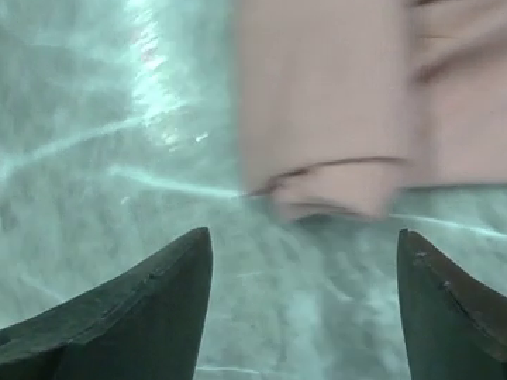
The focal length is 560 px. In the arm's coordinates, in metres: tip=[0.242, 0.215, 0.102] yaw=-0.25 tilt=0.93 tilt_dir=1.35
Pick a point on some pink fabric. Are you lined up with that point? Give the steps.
Pink fabric: at (468, 10)
Spot straight below the gripper: (320, 229)
Offset right in the picture ≈ 0.062 m
Offset up in the picture ≈ 0.091 m
Picture right, in the arm's axes = (cos(yaw), sin(yaw)) = (cos(-0.25), sin(-0.25)) = (0.969, -0.247)
Picture up, in the arm's axes = (-sin(yaw), cos(yaw)) = (0.247, 0.969)
Move = offset right × picture right + offset up × picture up = 0.062 × (0.969, -0.247) + 0.091 × (0.247, 0.969) = (0.083, 0.073) m
Goal = tip + move = (0.242, 0.215) + (0.083, 0.073) = (0.325, 0.288) m
Distance to move = √(0.083² + 0.073²) = 0.111 m
Lined up (within 0.02 m)? 0.111 ≥ 0.02, so no
